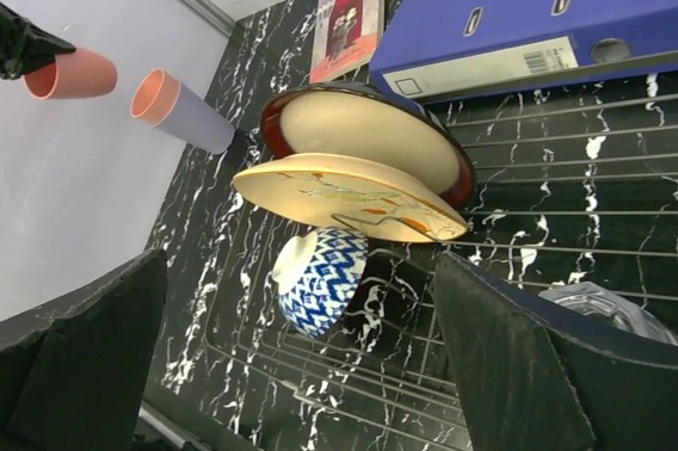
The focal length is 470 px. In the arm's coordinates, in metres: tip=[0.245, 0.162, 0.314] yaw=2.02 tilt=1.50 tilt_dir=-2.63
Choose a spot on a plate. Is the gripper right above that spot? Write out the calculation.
Plate: at (380, 201)
Where the gripper would land: (574, 401)
Error right in the picture ≈ -0.086 m
Error up in the picture ≈ 0.168 m
Picture right, in the arm's axes = (cos(yaw), sin(yaw)) = (cos(2.02), sin(2.02)) = (-0.434, 0.901)
Picture up, in the arm's axes = (-sin(yaw), cos(yaw)) = (-0.901, -0.434)
Move = error right · picture right + error up · picture up = -0.086 · (-0.434, 0.901) + 0.168 · (-0.901, -0.434) = (-0.114, -0.150) m
Goal = tip + move = (0.245, 0.162) + (-0.114, -0.150) = (0.131, 0.012) m
Distance to move = √((-0.114)² + (-0.150)²) = 0.188 m
Lined up (within 0.02 m)? 0.188 ≥ 0.02, so no
